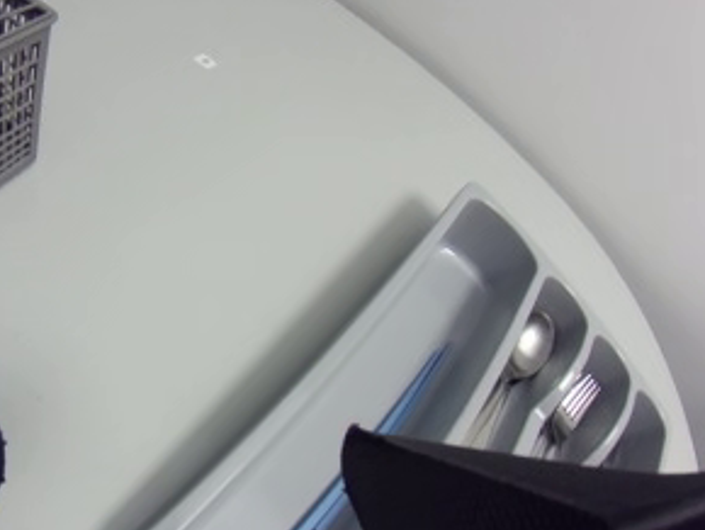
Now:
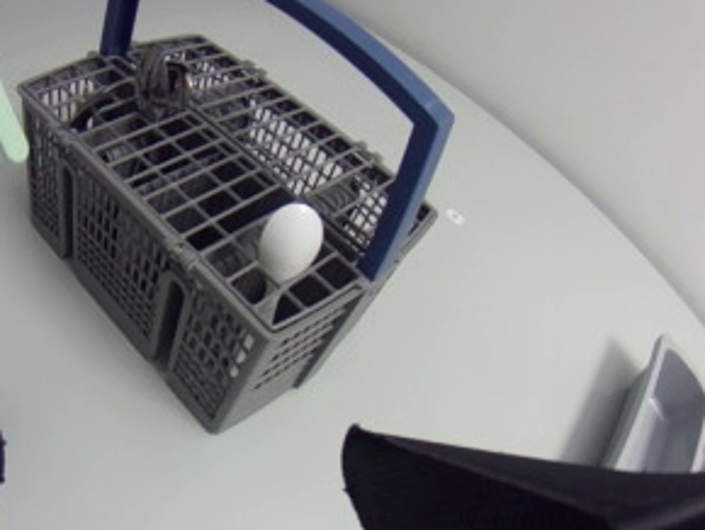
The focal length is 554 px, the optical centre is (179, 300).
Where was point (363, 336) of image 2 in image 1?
[43, 174]
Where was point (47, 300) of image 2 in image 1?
out of view
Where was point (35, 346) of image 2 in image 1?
out of view
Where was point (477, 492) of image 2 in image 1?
on the gripper
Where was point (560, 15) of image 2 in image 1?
out of view
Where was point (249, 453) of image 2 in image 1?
out of view
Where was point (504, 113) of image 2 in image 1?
out of view
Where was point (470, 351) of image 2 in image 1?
[185, 190]
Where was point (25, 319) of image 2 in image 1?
out of view
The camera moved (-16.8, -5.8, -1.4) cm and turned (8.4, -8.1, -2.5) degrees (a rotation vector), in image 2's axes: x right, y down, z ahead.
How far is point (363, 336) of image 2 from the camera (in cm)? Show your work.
Same point in image 1: (43, 174)
Lens distortion: too large to triangulate
Depth by eye ≈ 38.1 cm
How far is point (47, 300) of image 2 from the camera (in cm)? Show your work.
Same point in image 1: out of view, so can't triangulate
Depth by eye ≈ 36.2 cm
